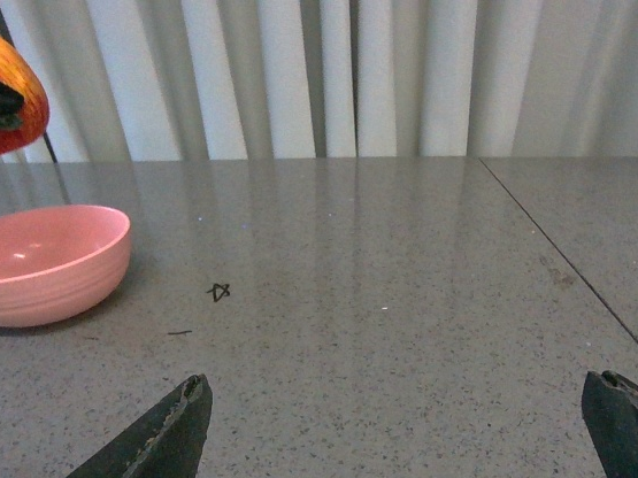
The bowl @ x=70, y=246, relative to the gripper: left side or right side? Left
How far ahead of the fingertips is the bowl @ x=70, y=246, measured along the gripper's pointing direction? 11.3 in
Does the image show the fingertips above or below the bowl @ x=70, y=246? Below
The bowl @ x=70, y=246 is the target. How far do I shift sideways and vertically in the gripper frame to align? 9.9 in to the left / 4.1 in down
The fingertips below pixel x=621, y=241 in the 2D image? Yes
